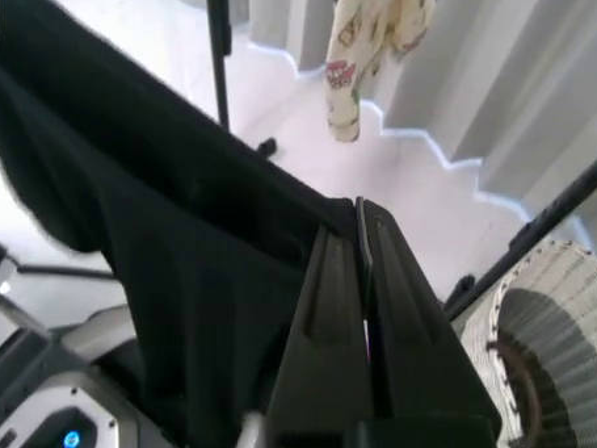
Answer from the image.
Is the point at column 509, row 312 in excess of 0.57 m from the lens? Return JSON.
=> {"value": true}
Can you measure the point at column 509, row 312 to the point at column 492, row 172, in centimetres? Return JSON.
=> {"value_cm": 47.2}
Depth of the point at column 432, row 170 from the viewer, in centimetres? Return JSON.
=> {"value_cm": 132.6}
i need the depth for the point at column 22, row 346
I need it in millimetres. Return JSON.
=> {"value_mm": 511}
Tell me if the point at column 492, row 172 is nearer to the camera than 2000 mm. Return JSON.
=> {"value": true}
